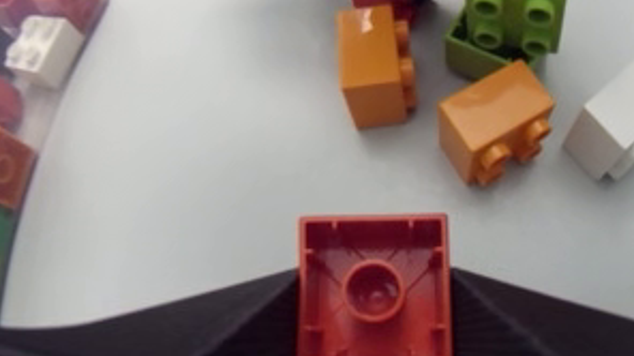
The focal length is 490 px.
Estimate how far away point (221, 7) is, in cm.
21.4
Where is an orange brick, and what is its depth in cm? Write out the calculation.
Location: (373, 35)
Edge pixels: (367, 9), (383, 126)
Apparent size = √((383 - 367)² + (126 - 9)²) = 118 px
Physical size ≈ 4.1 cm
Depth = focal length × physical size / apparent size = 490 × 4.1 / 118 = 17.0 cm
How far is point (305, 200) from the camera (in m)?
0.172
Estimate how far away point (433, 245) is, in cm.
11.0
